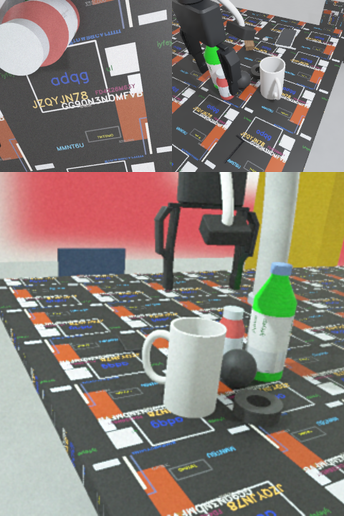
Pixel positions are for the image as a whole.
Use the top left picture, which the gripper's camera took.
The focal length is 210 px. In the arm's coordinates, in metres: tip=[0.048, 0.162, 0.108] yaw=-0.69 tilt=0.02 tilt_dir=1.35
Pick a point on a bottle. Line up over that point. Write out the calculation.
Bottle: pixel (33, 35)
Going straight down, the gripper lands at: (100, 56)
Offset right in the picture ≈ -0.030 m
Offset up in the picture ≈ 0.048 m
Picture right, in the arm's axes = (cos(yaw), sin(yaw)) = (cos(-0.69), sin(-0.69)) = (0.771, -0.637)
Picture up, in the arm's axes = (-sin(yaw), cos(yaw)) = (0.637, 0.771)
Move = offset right × picture right + offset up × picture up = -0.030 × (0.771, -0.637) + 0.048 × (0.637, 0.771) = (0.007, 0.056) m
New position = tip + move = (0.048, 0.162) + (0.007, 0.056) = (0.055, 0.218) m
Distance to move = √(0.007² + 0.056²) = 0.056 m
Lined up before moving (within 0.02 m)? 0.056 ≥ 0.02, so no
